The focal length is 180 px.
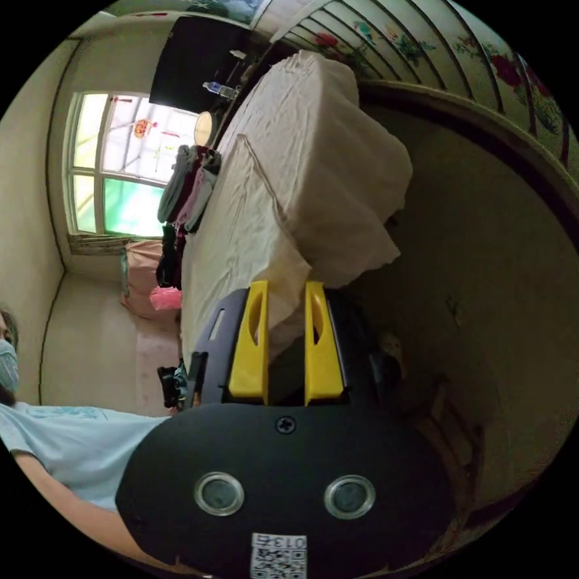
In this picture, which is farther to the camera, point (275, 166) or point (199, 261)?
point (199, 261)

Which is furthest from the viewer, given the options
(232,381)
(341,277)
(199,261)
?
(199,261)

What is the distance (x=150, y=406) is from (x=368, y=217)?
3519mm

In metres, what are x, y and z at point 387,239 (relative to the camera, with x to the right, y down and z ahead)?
(0.153, -0.076, 0.258)

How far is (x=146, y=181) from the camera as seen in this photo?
163.0 centimetres

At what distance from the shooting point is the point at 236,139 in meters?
0.525

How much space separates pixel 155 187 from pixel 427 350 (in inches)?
123.37

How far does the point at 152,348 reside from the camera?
2478mm

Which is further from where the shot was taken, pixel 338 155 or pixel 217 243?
pixel 217 243

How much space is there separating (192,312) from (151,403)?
2.833m

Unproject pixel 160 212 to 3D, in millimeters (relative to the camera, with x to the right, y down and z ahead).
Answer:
(-689, -406, 784)

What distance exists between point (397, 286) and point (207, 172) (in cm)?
110.6

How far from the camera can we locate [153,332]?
8.543ft

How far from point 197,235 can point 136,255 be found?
2.024m

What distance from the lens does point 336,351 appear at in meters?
0.074

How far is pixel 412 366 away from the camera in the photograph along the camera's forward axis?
817 millimetres

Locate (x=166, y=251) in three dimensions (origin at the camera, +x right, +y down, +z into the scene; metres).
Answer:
(-0.702, -0.214, 0.900)

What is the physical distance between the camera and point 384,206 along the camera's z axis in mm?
302

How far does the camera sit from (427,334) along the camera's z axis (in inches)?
31.01

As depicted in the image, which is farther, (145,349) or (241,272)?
(145,349)

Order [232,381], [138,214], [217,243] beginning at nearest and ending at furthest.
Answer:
1. [232,381]
2. [217,243]
3. [138,214]

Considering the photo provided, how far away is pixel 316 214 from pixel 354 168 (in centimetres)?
10.2

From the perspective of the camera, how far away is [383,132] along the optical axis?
0.218 meters
